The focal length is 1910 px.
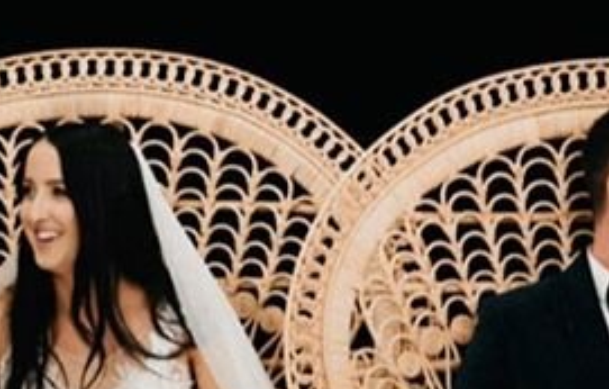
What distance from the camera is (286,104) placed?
3.47 meters

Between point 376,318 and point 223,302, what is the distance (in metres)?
0.28

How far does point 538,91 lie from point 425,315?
454 mm

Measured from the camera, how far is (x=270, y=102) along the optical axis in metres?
3.48

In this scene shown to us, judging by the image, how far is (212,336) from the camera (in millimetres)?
3352

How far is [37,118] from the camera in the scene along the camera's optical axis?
344cm

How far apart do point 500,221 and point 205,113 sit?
57 centimetres

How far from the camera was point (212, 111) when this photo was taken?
345cm

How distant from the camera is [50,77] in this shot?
11.4ft

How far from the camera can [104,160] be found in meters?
3.35

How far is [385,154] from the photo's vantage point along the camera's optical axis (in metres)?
3.44

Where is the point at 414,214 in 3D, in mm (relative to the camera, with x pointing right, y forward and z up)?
(198, 3425, -36)

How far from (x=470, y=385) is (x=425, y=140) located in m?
0.45

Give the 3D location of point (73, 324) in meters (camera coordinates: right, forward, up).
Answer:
(-0.41, 3.38, -0.23)

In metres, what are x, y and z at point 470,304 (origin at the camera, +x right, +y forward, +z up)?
(0.30, 3.43, -0.20)

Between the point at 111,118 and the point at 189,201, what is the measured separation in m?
0.21

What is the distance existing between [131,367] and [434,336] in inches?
21.3

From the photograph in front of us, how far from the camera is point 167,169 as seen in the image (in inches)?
138
